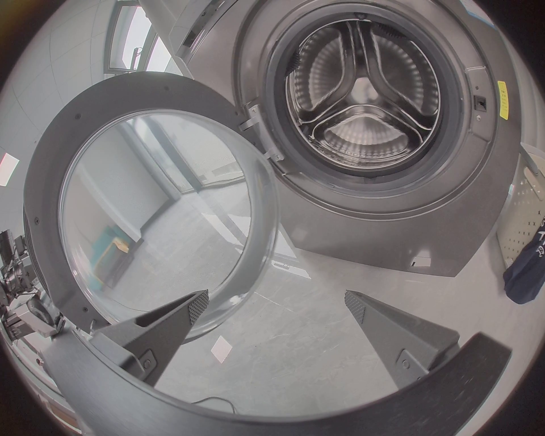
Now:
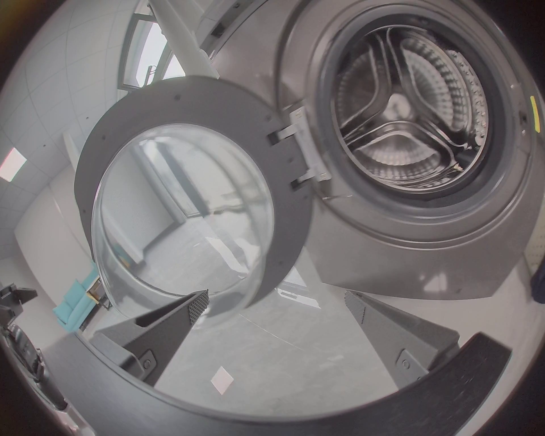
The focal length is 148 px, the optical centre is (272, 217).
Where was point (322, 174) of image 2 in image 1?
[277, 156]
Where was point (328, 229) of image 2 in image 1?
[290, 201]
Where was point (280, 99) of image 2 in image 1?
[240, 96]
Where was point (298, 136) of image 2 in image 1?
[255, 127]
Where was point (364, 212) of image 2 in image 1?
[314, 186]
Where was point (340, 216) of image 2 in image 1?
[297, 189]
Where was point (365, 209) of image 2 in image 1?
[314, 183]
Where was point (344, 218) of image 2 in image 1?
[300, 191]
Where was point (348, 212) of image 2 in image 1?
[303, 186]
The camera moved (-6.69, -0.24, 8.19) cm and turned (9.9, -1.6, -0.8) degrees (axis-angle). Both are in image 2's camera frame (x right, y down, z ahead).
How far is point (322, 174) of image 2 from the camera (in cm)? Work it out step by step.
Same point in image 1: (277, 156)
Lens distortion: small
Corrected for the turn = (277, 156) rotated by (-9.9, 1.6, 0.8) degrees = (281, 184)
Parallax in x = 281 - 322 = -41 px
Pixels from centre = 281 - 272 = 9 px
Depth = (focal length · move right - pixels from centre · move ahead) / parallax = (148 · (-6.69) - 9 · 8.19) / (-41) = (-990.12 - 73.71) / (-41) = -1063.83 / (-41) = 25.9 cm
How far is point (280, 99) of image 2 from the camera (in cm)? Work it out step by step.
Same point in image 1: (240, 96)
Lens distortion: too large to triangulate
Estimated depth ≈ 20.7 cm
